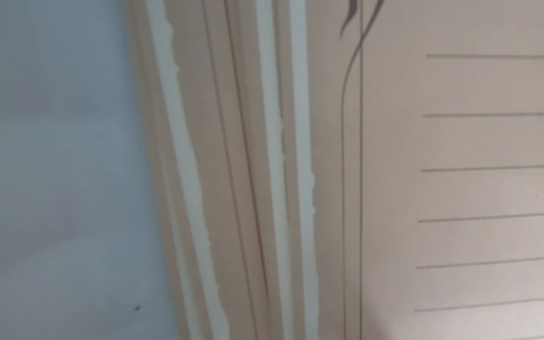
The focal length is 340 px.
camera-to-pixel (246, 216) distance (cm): 8
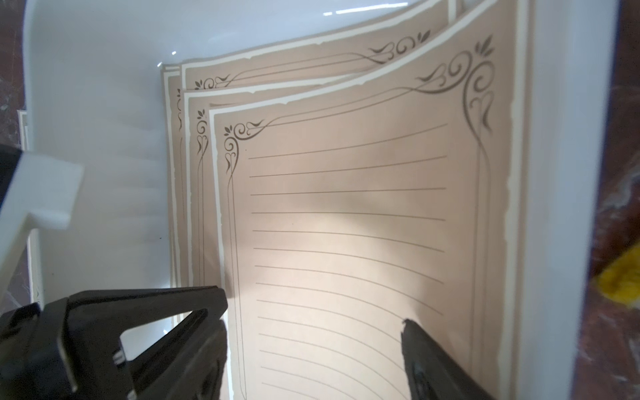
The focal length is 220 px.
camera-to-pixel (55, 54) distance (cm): 13
